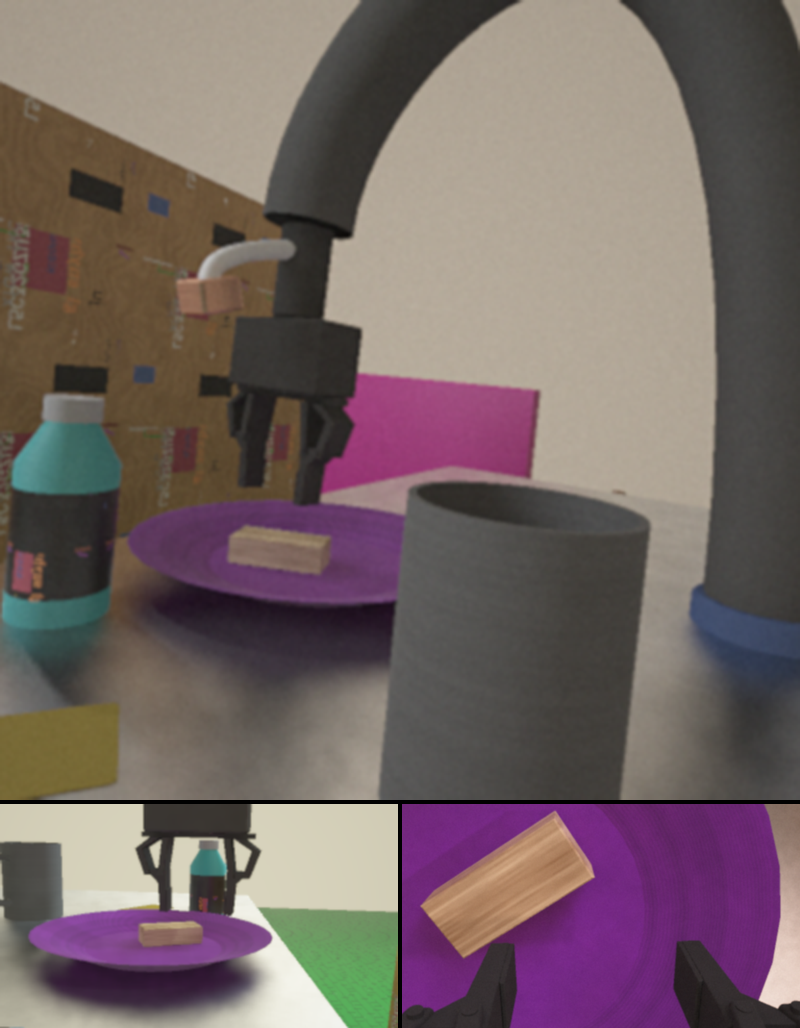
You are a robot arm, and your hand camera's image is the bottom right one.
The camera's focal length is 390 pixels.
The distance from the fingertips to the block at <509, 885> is five centimetres.
